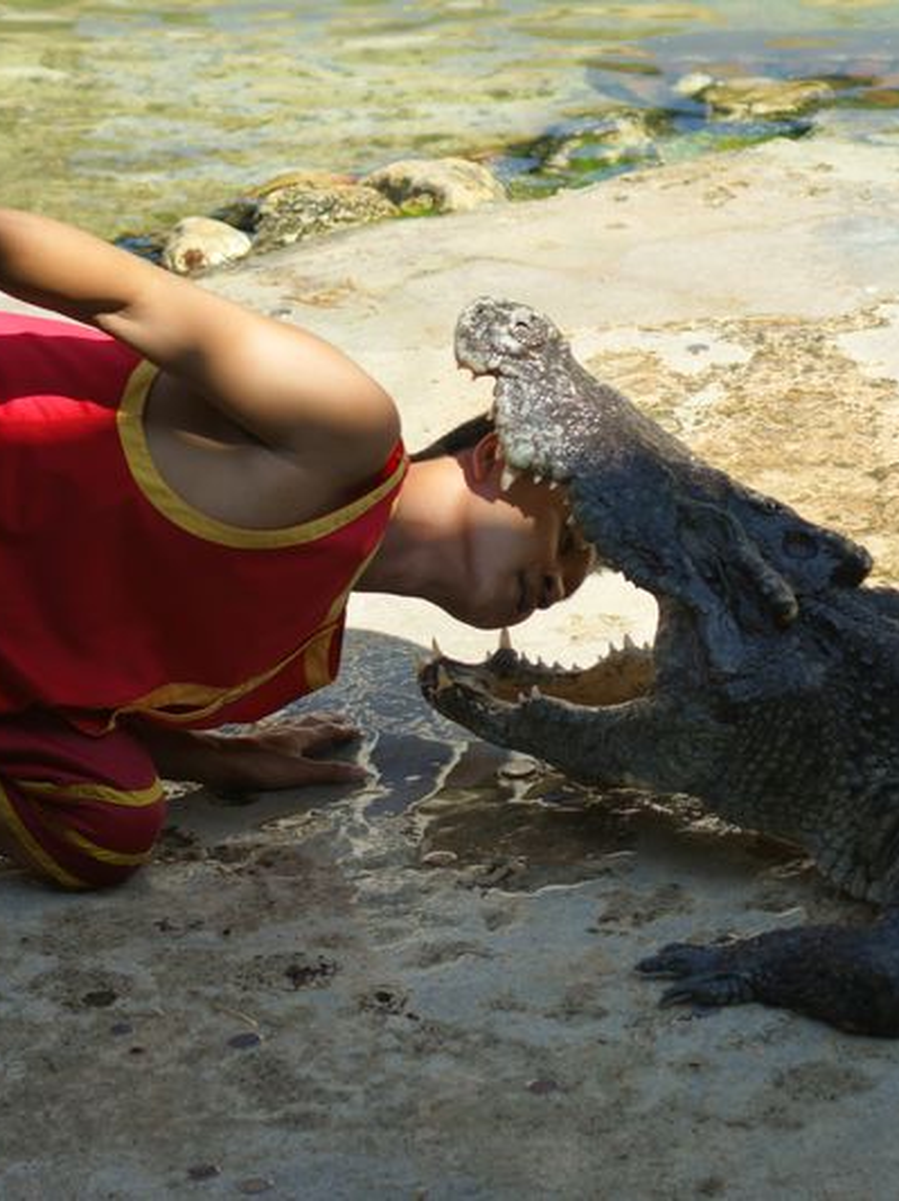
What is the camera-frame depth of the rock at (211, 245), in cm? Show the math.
Edges: (161, 246), (252, 246)
Physical span across the line of sight ~ 27.9 cm
Apparent span = 252 - 161 = 91 px
Focal length ~ 2090 px
Distance from the camera = focal length * physical span / apparent span = 2090 * 27.9 / 91 = 640.8 cm
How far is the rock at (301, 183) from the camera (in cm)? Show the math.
Edges: (245, 194), (357, 179)
Physical span across the line of sight ~ 37.8 cm
Apparent span = sqrt((357 - 245)**2 + (194 - 179)**2) = 113 px
Distance from the camera = focal length * physical span / apparent span = 2090 * 37.8 / 113 = 699.1 cm
